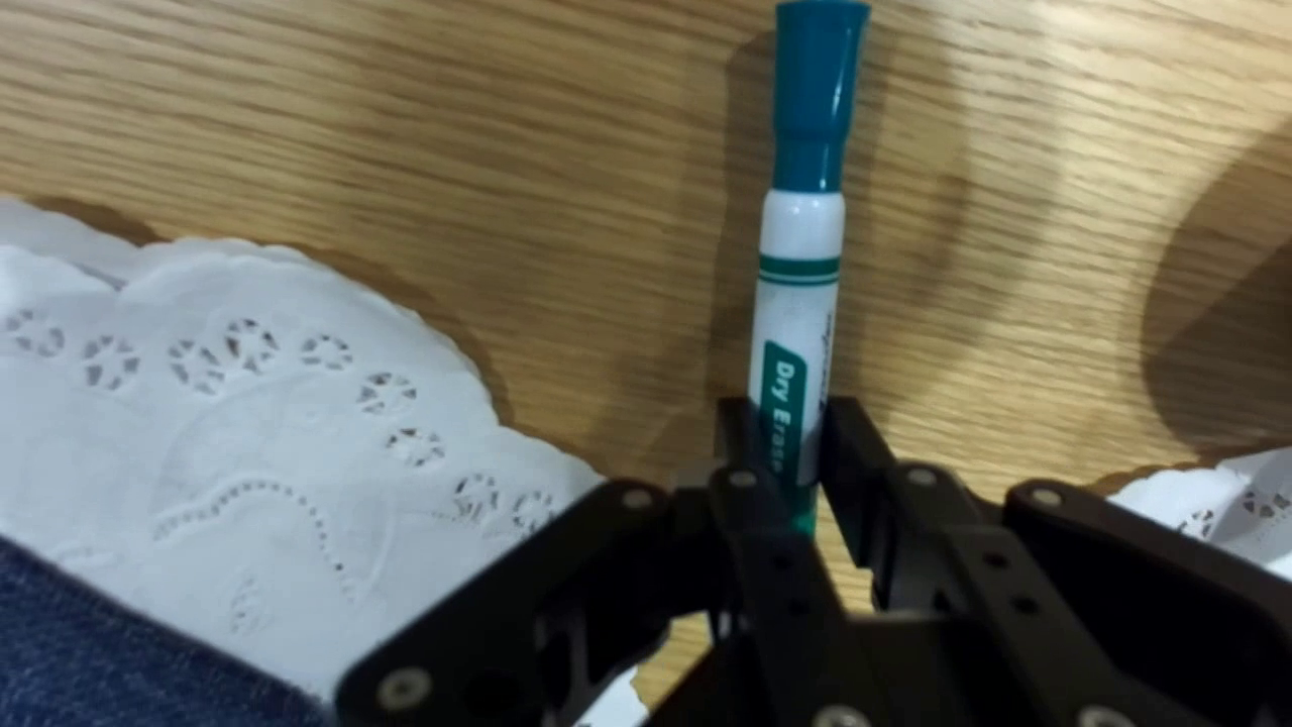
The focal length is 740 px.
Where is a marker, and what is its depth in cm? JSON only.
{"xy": [814, 62], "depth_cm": 13.6}
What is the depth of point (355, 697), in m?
0.08
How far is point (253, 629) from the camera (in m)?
0.20
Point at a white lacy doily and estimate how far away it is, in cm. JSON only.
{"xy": [271, 478], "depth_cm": 18.6}
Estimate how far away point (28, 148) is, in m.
0.16
